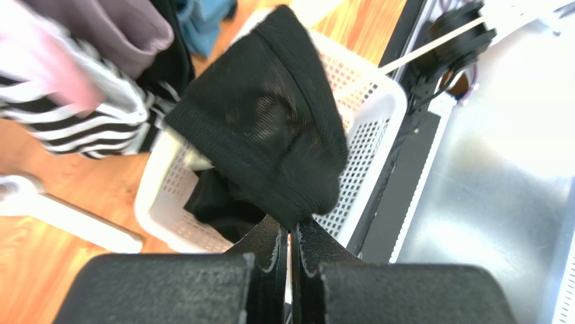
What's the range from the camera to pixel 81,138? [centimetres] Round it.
That's 27 centimetres.
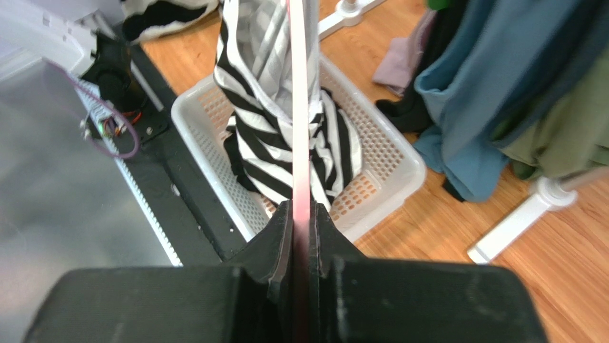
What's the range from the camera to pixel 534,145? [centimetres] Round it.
That's 40 centimetres.
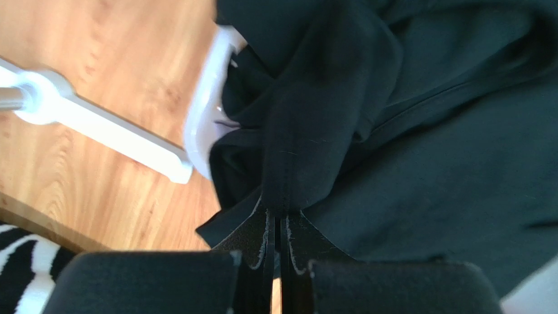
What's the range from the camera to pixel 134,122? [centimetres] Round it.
That's 34 centimetres.
